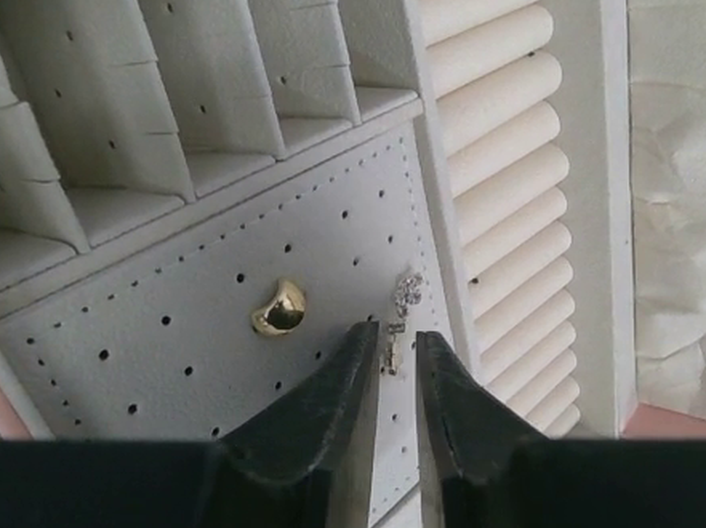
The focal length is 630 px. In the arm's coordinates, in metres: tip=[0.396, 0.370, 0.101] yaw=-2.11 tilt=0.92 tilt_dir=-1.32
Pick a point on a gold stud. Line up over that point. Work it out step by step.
Gold stud: pixel (279, 306)
Spot straight below the gripper: (373, 333)
Gap right in the image ~ -0.029 m
Gap up in the image ~ 0.015 m
Image right, in the arm's axes = (cos(yaw), sin(yaw)) = (cos(-2.11), sin(-2.11)) = (-0.513, -0.858)
Image up, in the arm's axes = (-sin(yaw), cos(yaw)) = (0.858, -0.513)
Move = gap right * image right + gap up * image up = -0.029 * (-0.513, -0.858) + 0.015 * (0.858, -0.513) = (0.028, 0.017) m
Goal = tip + move = (0.396, 0.370) + (0.028, 0.017) = (0.424, 0.387) m
Distance to move = sqrt(0.028**2 + 0.017**2) = 0.033 m
Lined up before the move (within 0.02 m)? 0.033 >= 0.02, so no
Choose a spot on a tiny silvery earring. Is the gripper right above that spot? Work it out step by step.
Tiny silvery earring: pixel (404, 303)
Spot straight below the gripper: (373, 333)
Gap right in the image ~ 0.011 m
Gap up in the image ~ 0.005 m
Image right, in the arm's axes = (cos(yaw), sin(yaw)) = (cos(-2.11), sin(-2.11)) = (-0.513, -0.858)
Image up, in the arm's axes = (-sin(yaw), cos(yaw)) = (0.858, -0.513)
Move = gap right * image right + gap up * image up = 0.011 * (-0.513, -0.858) + 0.005 * (0.858, -0.513) = (-0.001, -0.012) m
Goal = tip + move = (0.396, 0.370) + (-0.001, -0.012) = (0.395, 0.358) m
Distance to move = sqrt((-0.001)**2 + (-0.012)**2) = 0.012 m
Lined up (within 0.02 m)? 0.012 < 0.02, so yes
